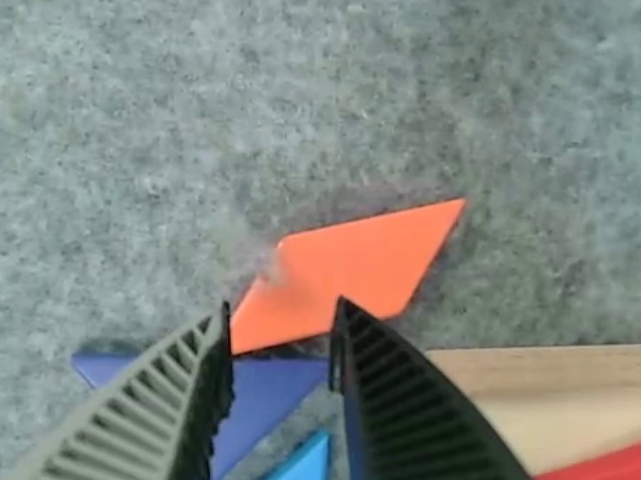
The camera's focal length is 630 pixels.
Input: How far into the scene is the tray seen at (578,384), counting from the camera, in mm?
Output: 169 millimetres
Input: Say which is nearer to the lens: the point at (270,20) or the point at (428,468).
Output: The point at (428,468)
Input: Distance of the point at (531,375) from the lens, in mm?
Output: 167 millimetres
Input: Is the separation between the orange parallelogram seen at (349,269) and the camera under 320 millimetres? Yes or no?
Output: Yes
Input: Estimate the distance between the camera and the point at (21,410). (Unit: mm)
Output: 156 millimetres
